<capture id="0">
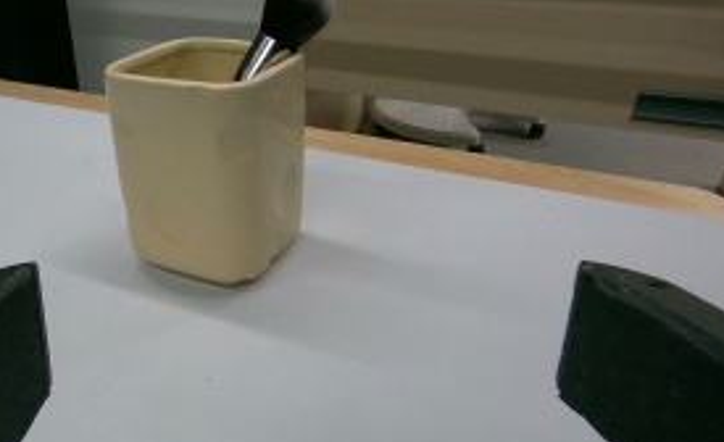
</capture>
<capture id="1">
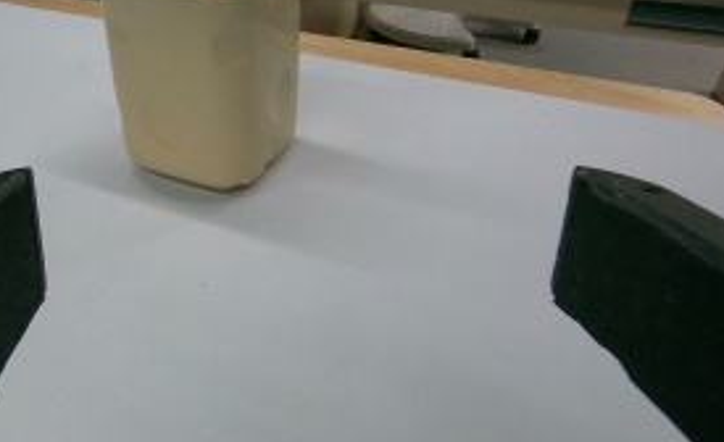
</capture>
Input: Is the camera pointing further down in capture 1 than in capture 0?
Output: yes
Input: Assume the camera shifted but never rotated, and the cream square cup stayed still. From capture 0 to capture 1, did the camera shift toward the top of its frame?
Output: no
